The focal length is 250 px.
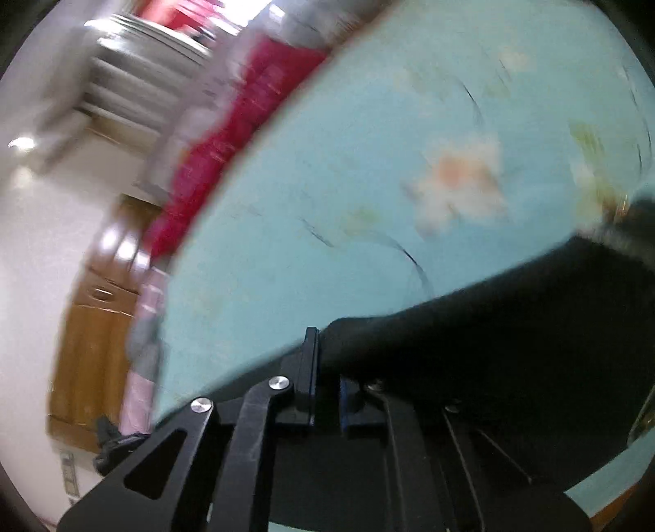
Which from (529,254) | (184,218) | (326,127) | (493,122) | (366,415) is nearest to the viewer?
(366,415)

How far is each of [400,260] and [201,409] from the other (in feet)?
0.593

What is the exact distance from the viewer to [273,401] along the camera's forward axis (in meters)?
0.069

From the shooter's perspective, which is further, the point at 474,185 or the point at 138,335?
the point at 138,335

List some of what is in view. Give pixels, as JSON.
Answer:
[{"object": "pants", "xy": [511, 327]}]

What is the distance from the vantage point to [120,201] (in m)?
1.445

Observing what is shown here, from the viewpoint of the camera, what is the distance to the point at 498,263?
0.137 meters

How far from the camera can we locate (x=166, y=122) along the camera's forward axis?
165.0 centimetres

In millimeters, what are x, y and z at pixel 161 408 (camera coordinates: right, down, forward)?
(-526, 446, 602)

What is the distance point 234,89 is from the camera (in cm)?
122.0

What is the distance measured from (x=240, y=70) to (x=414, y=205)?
159.9cm

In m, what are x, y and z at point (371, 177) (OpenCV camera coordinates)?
(0.055, -0.108, 0.276)

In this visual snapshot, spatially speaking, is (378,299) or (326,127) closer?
(378,299)

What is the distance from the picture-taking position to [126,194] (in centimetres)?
150.6

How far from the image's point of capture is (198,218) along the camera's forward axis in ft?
3.371

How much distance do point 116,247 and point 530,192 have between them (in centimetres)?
197.3

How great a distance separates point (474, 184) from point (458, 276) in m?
0.079

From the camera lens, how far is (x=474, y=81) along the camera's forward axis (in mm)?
195
